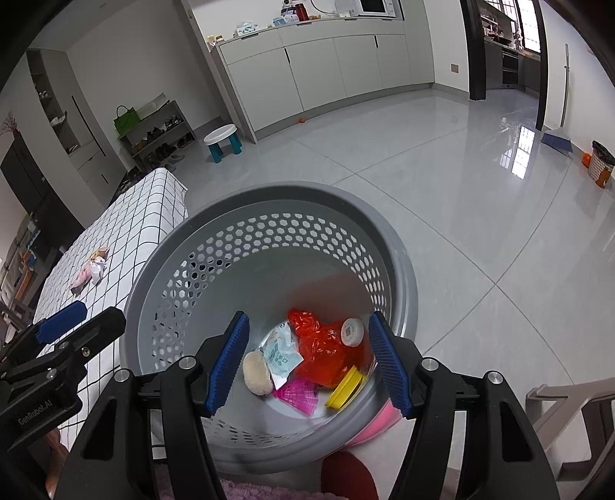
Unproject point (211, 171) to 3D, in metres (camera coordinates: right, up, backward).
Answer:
(-0.673, 0.632, -1.464)

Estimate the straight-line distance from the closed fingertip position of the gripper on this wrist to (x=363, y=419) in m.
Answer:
0.059

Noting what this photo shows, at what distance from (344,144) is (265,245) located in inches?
44.76

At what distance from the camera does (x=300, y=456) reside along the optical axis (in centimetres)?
9.0

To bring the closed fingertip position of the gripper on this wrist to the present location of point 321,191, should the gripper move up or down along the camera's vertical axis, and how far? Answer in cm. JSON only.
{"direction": "up", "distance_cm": 10.3}

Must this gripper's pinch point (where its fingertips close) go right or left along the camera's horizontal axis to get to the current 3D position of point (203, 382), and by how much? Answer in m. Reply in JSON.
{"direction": "left", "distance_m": 0.036}

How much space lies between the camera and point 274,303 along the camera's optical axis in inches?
14.90

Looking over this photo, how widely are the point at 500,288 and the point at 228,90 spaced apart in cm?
196.5

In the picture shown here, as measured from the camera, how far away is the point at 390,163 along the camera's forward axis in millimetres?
992

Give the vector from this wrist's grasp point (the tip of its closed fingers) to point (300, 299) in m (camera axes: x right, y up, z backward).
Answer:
(-0.013, -0.021, -0.235)

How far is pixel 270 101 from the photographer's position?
1.359 metres

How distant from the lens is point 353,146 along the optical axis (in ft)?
3.824

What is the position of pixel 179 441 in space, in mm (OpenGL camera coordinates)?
(-33, -46, -41)

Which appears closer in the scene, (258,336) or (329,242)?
(329,242)

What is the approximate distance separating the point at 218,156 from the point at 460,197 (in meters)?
1.544

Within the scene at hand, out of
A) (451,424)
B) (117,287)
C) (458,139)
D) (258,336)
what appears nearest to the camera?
(451,424)

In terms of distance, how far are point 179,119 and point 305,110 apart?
1658 millimetres

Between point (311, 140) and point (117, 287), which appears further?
point (311, 140)

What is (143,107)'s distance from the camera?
169.1cm

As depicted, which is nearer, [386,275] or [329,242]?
[386,275]

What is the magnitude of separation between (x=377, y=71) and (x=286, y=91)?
0.863 metres

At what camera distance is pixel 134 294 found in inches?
7.49

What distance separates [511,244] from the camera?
58.4 centimetres

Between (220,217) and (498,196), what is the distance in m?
1.024

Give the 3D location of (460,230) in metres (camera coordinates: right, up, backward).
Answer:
(0.514, 0.109, -0.676)

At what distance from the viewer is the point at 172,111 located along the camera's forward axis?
2027 mm

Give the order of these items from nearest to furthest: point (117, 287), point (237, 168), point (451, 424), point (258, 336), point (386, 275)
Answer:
point (451, 424) → point (386, 275) → point (117, 287) → point (258, 336) → point (237, 168)
